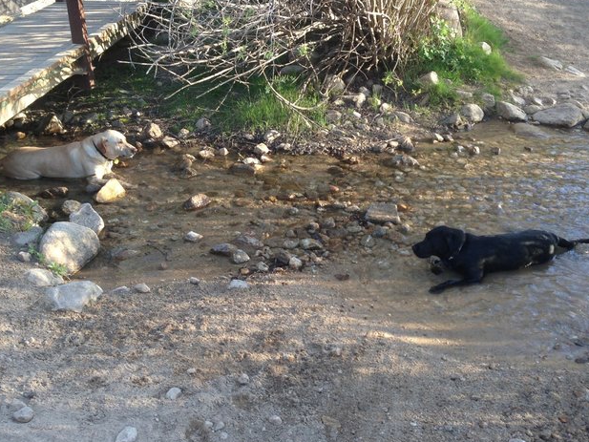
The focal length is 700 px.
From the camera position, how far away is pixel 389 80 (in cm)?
949

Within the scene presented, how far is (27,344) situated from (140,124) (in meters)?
5.08

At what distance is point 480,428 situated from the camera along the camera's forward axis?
3.98m

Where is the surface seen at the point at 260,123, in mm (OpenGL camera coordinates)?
(-438, 1241, -8936)

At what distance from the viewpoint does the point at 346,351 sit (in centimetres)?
467

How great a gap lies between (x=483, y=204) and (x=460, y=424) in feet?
11.5

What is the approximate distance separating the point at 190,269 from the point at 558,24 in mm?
9322

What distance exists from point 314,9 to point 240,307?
4921 mm

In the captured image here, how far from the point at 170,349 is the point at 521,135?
19.9 ft

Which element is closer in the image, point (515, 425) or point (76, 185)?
point (515, 425)

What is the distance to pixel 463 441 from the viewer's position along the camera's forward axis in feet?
12.8

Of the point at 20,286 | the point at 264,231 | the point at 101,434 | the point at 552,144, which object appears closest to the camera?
the point at 101,434

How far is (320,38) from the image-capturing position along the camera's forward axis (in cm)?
945

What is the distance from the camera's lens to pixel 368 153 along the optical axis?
8.48 meters

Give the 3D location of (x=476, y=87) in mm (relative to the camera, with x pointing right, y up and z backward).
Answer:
(2585, 1895, -9936)

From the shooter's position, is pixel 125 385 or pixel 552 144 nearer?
pixel 125 385

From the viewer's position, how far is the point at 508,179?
767 cm

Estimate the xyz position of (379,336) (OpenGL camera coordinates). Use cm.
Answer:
(59, -80, -487)

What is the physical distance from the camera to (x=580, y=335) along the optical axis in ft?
16.3

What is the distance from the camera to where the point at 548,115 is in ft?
30.6

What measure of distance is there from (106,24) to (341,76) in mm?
3315

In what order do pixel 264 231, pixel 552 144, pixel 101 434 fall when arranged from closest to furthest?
pixel 101 434 < pixel 264 231 < pixel 552 144

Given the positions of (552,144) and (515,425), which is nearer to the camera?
(515,425)
